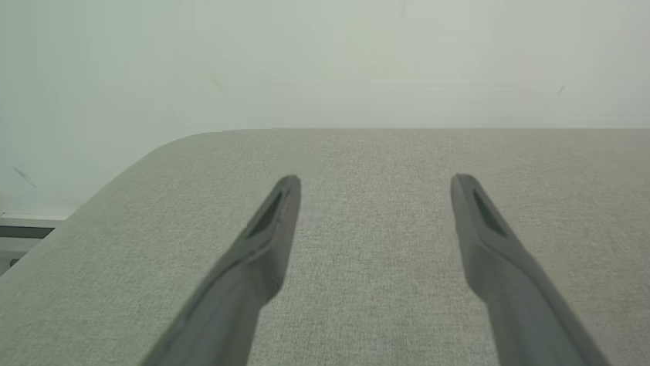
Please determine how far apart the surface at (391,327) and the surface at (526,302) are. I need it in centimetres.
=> Around 17.0 cm, point to point.
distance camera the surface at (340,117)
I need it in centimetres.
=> It's about 67.3 cm away.
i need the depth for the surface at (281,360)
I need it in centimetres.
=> Close to 21.7 cm.
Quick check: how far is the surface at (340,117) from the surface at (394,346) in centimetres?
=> They're about 50.5 cm apart.
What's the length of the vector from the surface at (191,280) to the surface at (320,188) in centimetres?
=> I get 13.4 cm.
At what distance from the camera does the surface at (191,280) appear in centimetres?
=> It's about 27.8 cm away.
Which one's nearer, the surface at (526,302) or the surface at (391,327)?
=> The closer one is the surface at (526,302).
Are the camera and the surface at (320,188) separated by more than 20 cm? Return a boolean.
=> true
